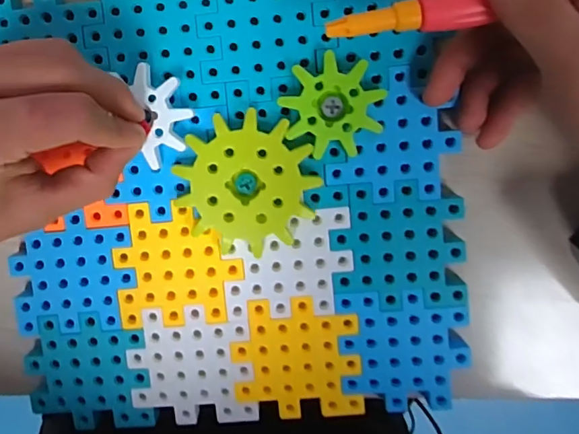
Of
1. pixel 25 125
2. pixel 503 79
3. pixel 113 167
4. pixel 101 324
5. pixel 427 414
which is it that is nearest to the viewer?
pixel 25 125

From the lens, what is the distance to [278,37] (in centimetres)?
24.1

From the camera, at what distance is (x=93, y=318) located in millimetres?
272

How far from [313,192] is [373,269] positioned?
5.4 cm

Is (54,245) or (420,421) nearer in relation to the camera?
(54,245)

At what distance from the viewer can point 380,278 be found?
273mm

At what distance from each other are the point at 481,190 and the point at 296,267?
11.2 centimetres

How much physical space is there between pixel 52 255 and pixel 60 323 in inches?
1.59

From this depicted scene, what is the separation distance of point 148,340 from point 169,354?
0.014 meters

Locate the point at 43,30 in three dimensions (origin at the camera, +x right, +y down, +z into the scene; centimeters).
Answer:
(-13.0, -9.8, 23.2)

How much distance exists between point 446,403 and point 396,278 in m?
0.075

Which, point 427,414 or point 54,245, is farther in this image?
point 427,414

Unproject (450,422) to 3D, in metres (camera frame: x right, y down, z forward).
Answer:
(0.178, 0.228, 0.599)

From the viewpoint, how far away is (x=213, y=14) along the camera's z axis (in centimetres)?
23.6

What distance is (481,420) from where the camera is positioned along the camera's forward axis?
0.575m

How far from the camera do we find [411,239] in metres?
0.268

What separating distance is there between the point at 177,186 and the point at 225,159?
0.033 m

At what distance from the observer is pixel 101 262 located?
264 millimetres

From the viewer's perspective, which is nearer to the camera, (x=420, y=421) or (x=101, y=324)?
(x=101, y=324)

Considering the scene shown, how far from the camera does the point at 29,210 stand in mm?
204

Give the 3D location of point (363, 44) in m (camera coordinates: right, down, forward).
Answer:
(0.038, -0.090, 0.243)

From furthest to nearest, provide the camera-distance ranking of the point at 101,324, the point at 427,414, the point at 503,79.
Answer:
the point at 427,414 → the point at 101,324 → the point at 503,79

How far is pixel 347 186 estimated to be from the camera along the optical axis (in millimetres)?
260
